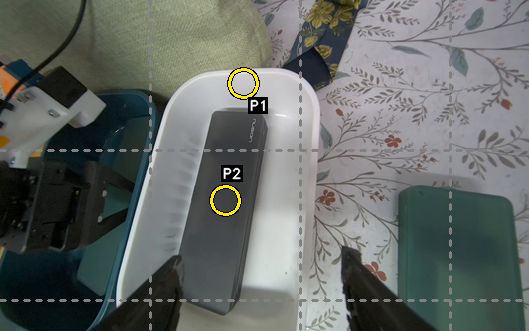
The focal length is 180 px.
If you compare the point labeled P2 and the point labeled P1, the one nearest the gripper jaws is the point labeled P2.
